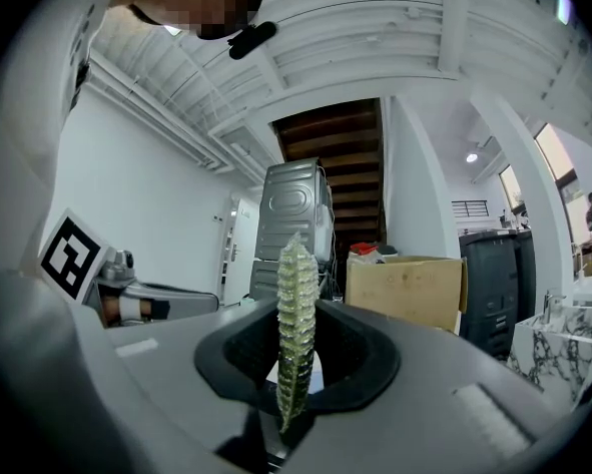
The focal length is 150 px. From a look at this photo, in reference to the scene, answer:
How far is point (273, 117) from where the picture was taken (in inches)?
53.04

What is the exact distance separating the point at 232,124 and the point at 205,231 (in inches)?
63.75

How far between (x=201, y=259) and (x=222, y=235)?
1.804ft

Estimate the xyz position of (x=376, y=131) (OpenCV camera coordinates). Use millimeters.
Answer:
(904, -1182, 1357)

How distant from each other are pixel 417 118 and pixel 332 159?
42.46 inches

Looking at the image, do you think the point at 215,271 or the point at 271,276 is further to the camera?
the point at 215,271

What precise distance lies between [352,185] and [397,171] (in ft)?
2.011

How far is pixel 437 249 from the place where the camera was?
0.727 meters

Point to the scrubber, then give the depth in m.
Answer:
(296,262), 0.088 m

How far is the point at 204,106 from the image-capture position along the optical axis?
52.46 inches

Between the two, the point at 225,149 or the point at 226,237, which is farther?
the point at 226,237

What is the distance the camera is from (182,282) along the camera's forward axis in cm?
186.8

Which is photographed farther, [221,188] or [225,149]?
[221,188]

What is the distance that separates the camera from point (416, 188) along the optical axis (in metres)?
0.976

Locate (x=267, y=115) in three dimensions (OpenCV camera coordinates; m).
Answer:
(-0.311, -1.284, 1.325)

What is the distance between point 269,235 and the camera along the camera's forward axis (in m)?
1.117

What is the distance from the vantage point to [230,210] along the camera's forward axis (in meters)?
2.679

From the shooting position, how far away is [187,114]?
1.404 meters
